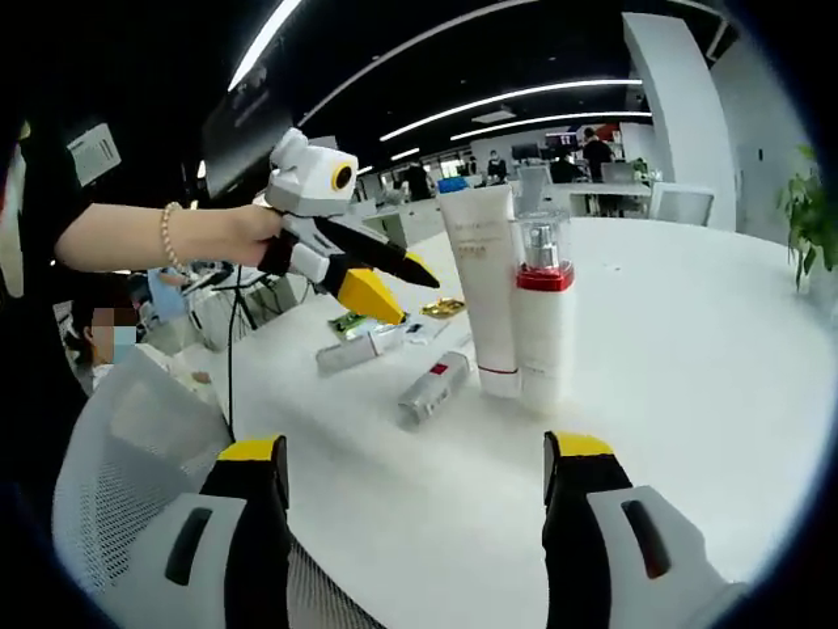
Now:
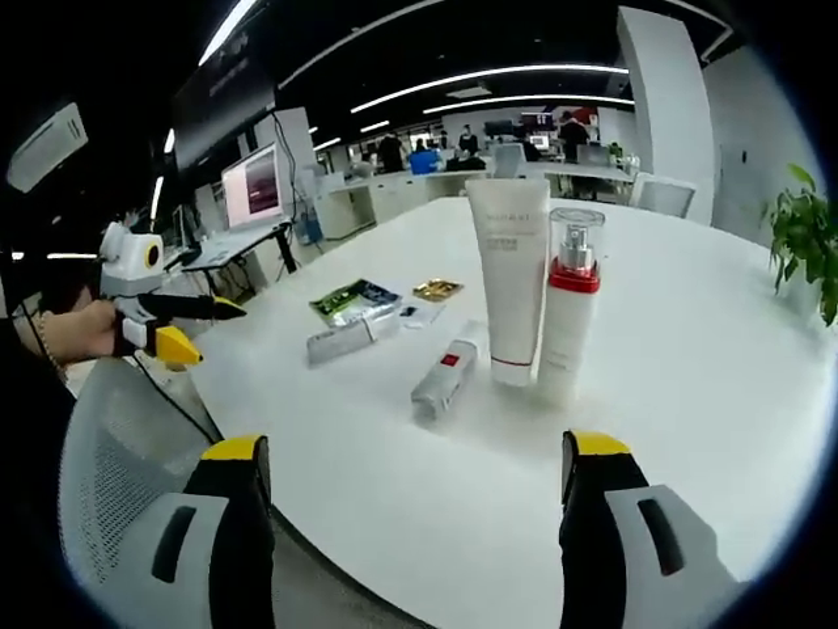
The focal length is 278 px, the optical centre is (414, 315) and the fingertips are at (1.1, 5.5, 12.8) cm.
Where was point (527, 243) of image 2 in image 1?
[495, 247]
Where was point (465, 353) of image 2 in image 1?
[454, 363]
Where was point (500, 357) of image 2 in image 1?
[485, 365]
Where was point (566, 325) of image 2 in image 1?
[537, 326]
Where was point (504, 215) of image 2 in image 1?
[472, 223]
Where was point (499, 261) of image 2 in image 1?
[471, 268]
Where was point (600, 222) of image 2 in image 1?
[564, 218]
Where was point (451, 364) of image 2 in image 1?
[439, 373]
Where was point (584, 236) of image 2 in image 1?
[548, 234]
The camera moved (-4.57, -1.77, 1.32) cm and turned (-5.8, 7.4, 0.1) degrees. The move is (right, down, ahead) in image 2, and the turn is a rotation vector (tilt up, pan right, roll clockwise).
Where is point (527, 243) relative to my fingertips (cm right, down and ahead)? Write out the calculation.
In image 1: (495, 247)
Lens distortion: too large to triangulate
Estimated depth ≈ 17.8 cm
Right of the camera ≈ 7.8 cm
Down from the camera ≈ -5.1 cm
From the fingertips = (right, down, depth) − fingertips = (7.8, -5.1, 17.8) − (1.1, 5.5, 12.8) = (6.7, -10.6, 5.0) cm
Is that point where the fingertips would close? no
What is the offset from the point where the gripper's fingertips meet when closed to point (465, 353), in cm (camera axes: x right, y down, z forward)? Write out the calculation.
In image 1: (454, 363)
Lens distortion: small
Corrected for the turn = (454, 363) rotated by (5.8, -7.4, -0.1) degrees = (418, 334)
Parallax in x = 418 − 465 = -47 px
Pixels from centre = 418 − 414 = 4 px
Depth = (focal length × move right − pixels from centre × move ahead) / parallax = (278 × (-4.57) − 4 × 1.32) / (-47) = (-1270.46 − 5.28) / (-47) = -1275.74 / (-47) = 27.1 cm
Right of the camera = (x − centre x) × depth / focal length = (465 − 414) × 27.1 / 278 = 5.0 cm
Down from the camera = (y − centre y) × depth / focal length = (353 − 315) × 27.1 / 278 = 3.7 cm
From the fingertips = (right, down, depth) − fingertips = (5.0, 3.7, 27.1) − (1.1, 5.5, 12.8) = (3.9, -1.8, 14.3) cm
Is that point where the fingertips would close? no
